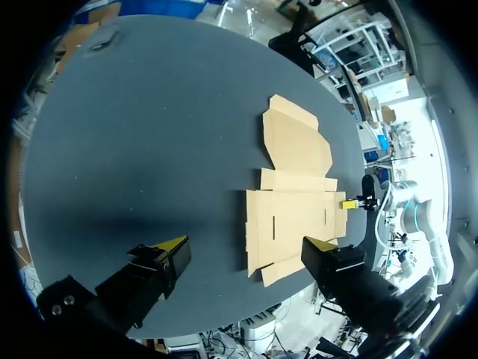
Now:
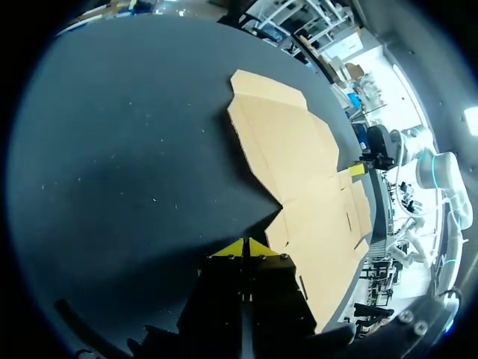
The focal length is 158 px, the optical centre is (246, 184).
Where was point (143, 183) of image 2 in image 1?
[219, 129]
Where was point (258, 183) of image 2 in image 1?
[267, 153]
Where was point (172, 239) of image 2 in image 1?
[222, 154]
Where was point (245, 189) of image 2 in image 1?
[259, 152]
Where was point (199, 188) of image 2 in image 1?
[240, 142]
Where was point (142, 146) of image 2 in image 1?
[222, 116]
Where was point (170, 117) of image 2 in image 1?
[237, 108]
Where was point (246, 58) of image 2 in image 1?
[285, 86]
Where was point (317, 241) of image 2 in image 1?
[292, 205]
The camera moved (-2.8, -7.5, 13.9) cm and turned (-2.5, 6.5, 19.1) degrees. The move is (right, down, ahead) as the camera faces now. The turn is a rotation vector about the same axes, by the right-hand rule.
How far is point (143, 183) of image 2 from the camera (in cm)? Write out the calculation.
Same point in image 1: (219, 129)
Lens distortion: too large to triangulate
Depth by eye ≈ 9.1 cm
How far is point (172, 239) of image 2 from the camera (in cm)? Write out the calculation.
Same point in image 1: (222, 154)
Lens distortion: too large to triangulate
Depth by eye ≈ 9.3 cm
